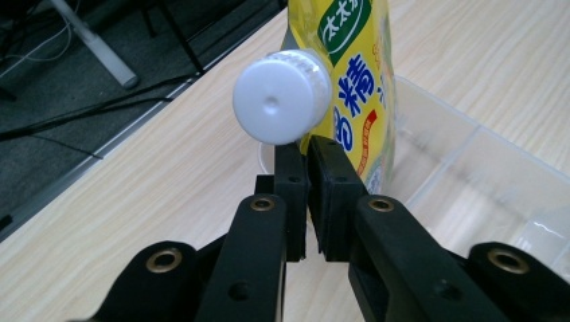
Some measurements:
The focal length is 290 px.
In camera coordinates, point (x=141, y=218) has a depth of 270 millimeters.
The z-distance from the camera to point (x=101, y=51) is 1262 millimeters.
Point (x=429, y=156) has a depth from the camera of 262 millimeters.
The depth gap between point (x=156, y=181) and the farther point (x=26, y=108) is 935 millimeters.
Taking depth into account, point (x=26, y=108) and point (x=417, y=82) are 1539 millimeters apart.
